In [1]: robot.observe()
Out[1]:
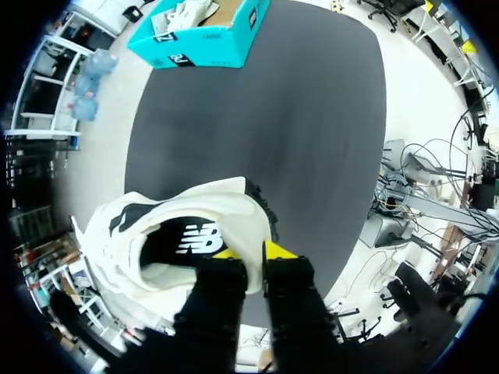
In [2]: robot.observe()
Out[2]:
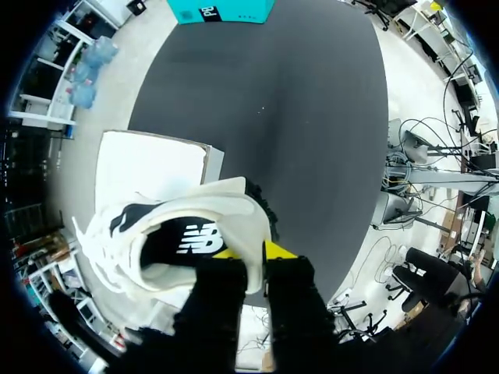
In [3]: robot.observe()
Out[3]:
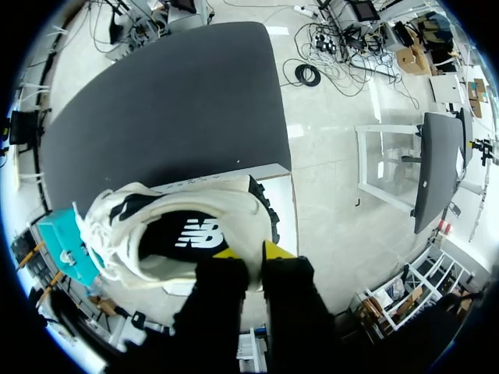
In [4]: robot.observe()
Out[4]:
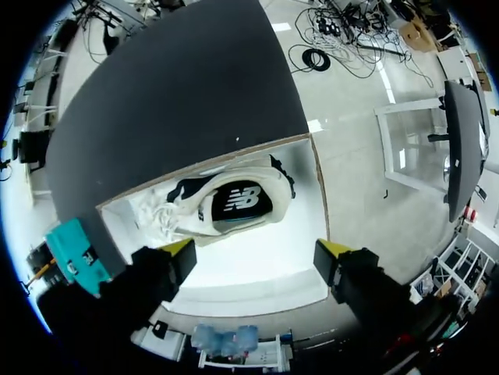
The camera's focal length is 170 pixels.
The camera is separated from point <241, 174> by 7 inches.
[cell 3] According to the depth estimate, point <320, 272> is 61 inches from the camera.
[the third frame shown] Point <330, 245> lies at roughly 56 inches from the camera.
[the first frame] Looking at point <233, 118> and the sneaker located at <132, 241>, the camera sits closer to the sneaker located at <132, 241>.
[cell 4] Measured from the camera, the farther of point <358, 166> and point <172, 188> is point <358, 166>.
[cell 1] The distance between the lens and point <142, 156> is 15 inches.
